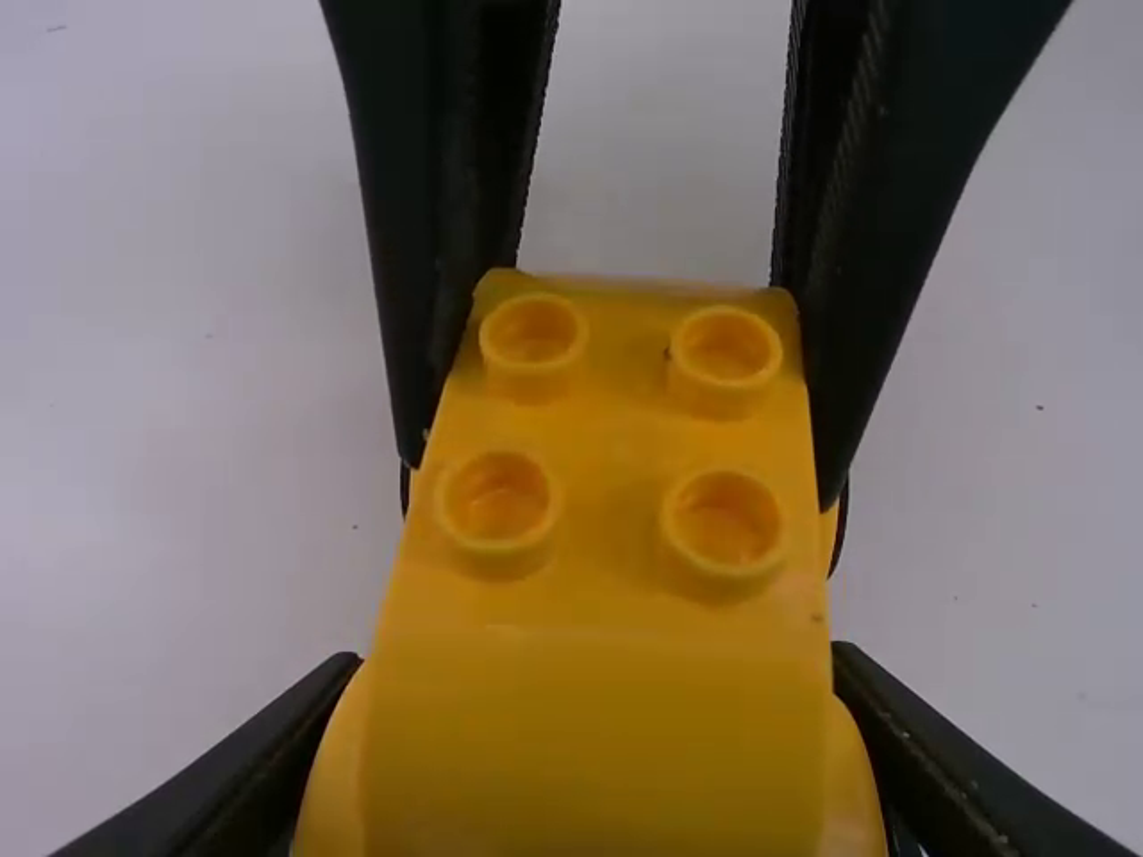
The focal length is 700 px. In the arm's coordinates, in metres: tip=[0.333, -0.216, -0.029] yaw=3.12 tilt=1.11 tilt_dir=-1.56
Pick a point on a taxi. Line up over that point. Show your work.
Taxi: at (627, 579)
Spot straight below the gripper: (590, 688)
Offset right in the picture ≈ 0.006 m
Offset up in the picture ≈ -0.006 m, after correcting for the viewing angle (in raw pixels, the point is above the landing spot)
Picture right, in the arm's axes = (cos(yaw), sin(yaw)) = (cos(3.12), sin(3.12)) = (-1.000, 0.022)
Picture up, in the arm's axes = (-sin(yaw), cos(yaw)) = (-0.022, -1.000)
Move = offset right · picture right + offset up · picture up = 0.006 · (-1.000, 0.022) + (-0.006) · (-0.022, -1.000) = (-0.006, 0.006) m
Target = tip + move = (0.333, -0.216) + (-0.006, 0.006) = (0.327, -0.210) m
Length of the move = √((-0.006)² + 0.006²) = 0.008 m
Lined up before the move (within 0.02 m)? 0.008 < 0.02, so yes
